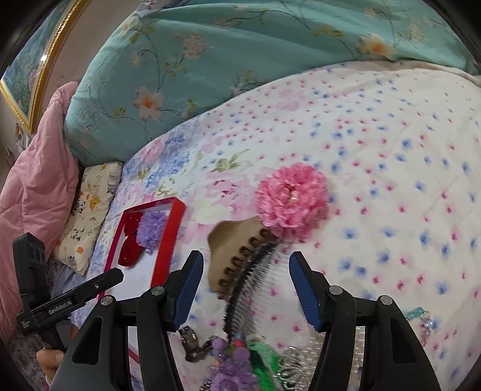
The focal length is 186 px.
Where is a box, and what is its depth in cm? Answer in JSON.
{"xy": [159, 255], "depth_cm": 25.0}
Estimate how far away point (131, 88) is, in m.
0.339
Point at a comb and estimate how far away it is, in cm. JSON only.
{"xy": [249, 285], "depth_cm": 19.5}
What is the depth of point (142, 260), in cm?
30.6
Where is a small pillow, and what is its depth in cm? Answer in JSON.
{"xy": [87, 210], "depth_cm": 53.2}
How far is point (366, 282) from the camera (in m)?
0.125
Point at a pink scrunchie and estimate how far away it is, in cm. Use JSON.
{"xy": [291, 198], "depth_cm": 18.9}
